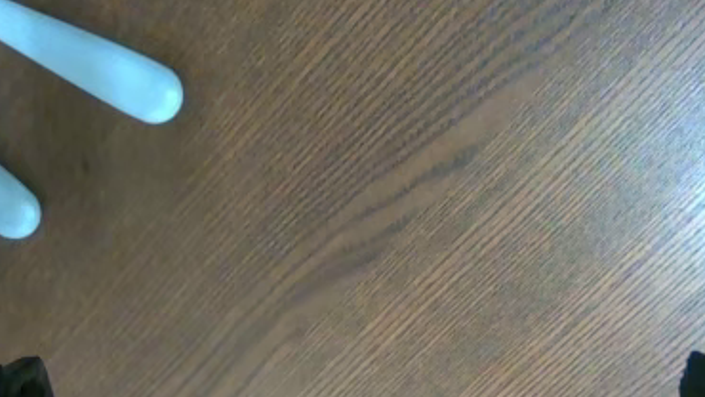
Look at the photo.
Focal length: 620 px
How far back from the lens is pixel (462, 344)? No need to be exact. Tell me briefly.
The range from the camera to pixel (462, 344) is 0.25 m.
How far back from the lens is pixel (326, 310)? No need to be exact. Tell me briefly.
In this image, the depth of pixel (326, 310) is roughly 0.25 m.
How far away does pixel (281, 46) sit from the point where this was shot? No need to be exact. Tell me briefly.
The camera sees pixel (281, 46) at a depth of 0.22 m.
Need depth of pixel (650, 229) from the camera. No need to be exact. Tell me briefly.
The depth of pixel (650, 229) is 0.23 m.
depth check: pixel (340, 378) vs pixel (500, 33), which is farther
Tell me briefly.
Comparing how far pixel (340, 378) and pixel (500, 33) are from the camera, the farther is pixel (340, 378).
